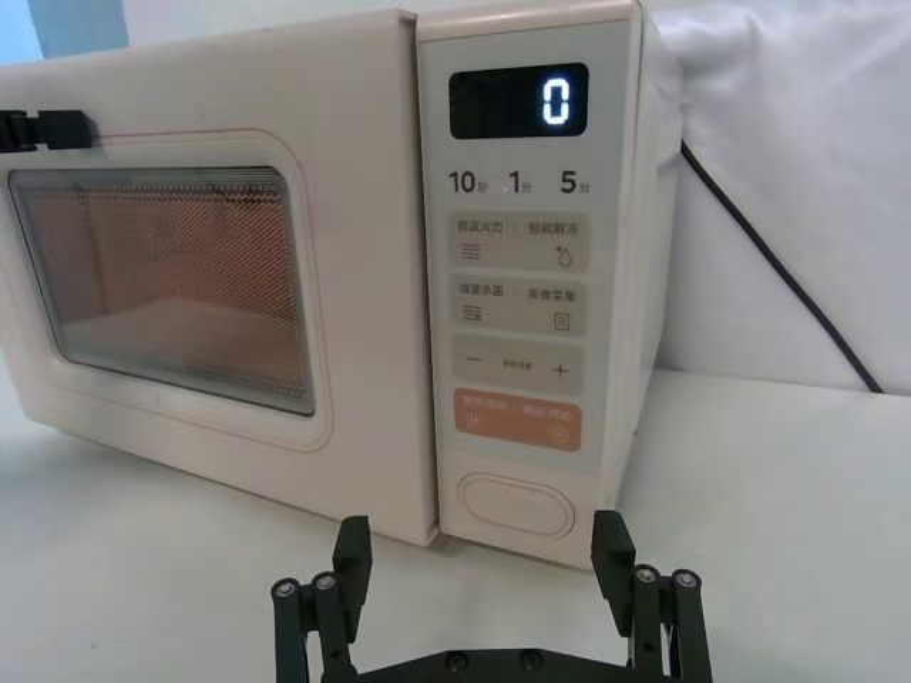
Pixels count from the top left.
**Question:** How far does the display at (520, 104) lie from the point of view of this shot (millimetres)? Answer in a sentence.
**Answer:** The camera is separated from the display at (520, 104) by 203 mm.

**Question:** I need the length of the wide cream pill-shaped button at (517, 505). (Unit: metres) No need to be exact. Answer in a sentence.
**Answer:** The actual length of the wide cream pill-shaped button at (517, 505) is close to 0.06 m.

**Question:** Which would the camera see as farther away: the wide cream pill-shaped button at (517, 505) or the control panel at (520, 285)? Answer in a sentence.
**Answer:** Out of the wide cream pill-shaped button at (517, 505) and the control panel at (520, 285), the one further from the camera is the wide cream pill-shaped button.

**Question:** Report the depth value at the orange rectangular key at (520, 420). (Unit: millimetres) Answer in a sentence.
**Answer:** Looking through the camera, the orange rectangular key at (520, 420) is about 248 mm away.

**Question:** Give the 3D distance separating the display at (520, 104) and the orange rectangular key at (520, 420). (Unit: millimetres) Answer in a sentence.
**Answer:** The display at (520, 104) and the orange rectangular key at (520, 420) sit about 129 mm from each other.

